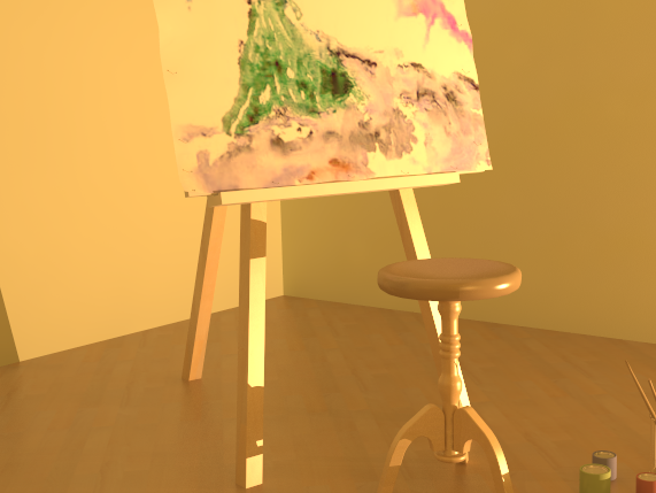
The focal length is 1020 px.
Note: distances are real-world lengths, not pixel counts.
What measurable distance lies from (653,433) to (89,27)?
2675 millimetres

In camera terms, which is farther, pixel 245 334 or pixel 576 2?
pixel 576 2

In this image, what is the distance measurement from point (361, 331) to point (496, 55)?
4.15 ft

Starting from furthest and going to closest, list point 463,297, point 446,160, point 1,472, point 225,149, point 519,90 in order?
point 519,90 > point 446,160 > point 1,472 > point 225,149 > point 463,297

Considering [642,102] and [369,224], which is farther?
[369,224]

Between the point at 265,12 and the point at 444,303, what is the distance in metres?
0.90

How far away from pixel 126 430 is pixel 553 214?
6.38 ft

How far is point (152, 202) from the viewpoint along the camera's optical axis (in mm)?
4359

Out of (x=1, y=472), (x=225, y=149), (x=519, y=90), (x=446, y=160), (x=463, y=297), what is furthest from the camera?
(x=519, y=90)

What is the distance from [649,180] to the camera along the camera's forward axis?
12.5 ft

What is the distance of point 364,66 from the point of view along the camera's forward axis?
2833 millimetres

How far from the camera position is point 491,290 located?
2302 millimetres

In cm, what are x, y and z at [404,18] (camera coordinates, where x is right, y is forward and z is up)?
(22, 294, 66)

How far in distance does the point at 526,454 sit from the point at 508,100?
183 centimetres

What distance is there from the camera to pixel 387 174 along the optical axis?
2830mm

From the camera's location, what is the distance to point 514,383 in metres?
3.41

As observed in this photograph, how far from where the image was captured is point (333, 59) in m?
2.77

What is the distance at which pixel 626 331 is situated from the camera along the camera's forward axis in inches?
156

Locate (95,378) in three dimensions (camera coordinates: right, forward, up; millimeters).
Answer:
(-817, 3632, -466)

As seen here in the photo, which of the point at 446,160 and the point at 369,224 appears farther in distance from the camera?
the point at 369,224

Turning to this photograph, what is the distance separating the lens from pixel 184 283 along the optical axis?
454 cm

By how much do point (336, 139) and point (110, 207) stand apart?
1710mm

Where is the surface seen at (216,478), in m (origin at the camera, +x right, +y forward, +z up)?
(-0.29, 2.64, -0.60)
